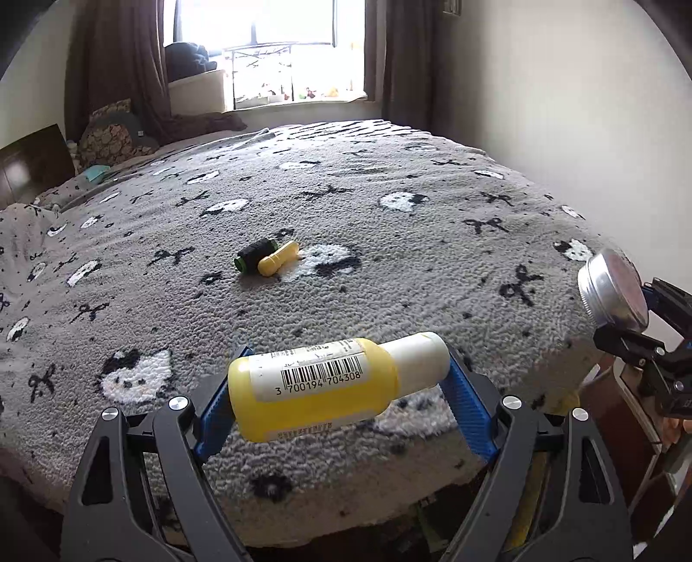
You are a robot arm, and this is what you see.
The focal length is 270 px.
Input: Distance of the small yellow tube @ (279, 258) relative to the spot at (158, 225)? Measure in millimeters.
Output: 318 millimetres
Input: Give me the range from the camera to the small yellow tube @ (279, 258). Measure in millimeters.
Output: 296 millimetres
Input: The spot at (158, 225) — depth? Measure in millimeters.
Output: 411 millimetres
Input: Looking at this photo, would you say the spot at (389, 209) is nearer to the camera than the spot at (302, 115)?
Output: yes
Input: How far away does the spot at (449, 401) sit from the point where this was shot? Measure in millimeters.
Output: 94 millimetres
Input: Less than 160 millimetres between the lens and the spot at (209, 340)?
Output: no
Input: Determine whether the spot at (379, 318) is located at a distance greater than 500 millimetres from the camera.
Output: no
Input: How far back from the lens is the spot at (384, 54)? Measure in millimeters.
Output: 1292 millimetres
